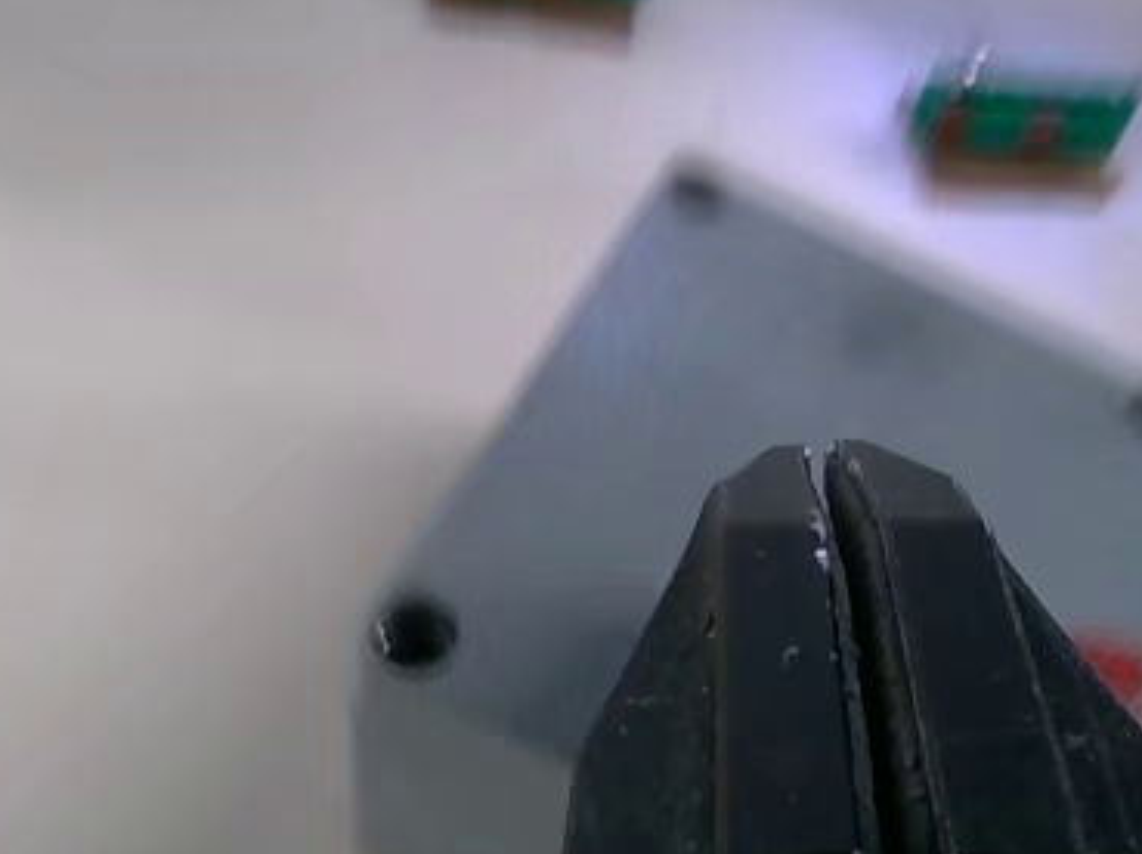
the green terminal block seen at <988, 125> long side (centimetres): 4.6
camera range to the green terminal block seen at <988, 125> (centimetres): 25.2
